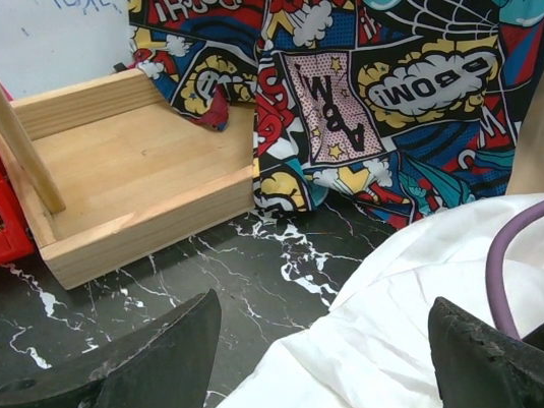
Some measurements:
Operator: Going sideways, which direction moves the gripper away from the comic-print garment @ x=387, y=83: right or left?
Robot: Left.
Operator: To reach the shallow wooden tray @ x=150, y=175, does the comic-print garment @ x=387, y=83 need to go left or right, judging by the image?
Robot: Left.
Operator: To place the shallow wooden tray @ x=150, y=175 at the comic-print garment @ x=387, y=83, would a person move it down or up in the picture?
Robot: Up.
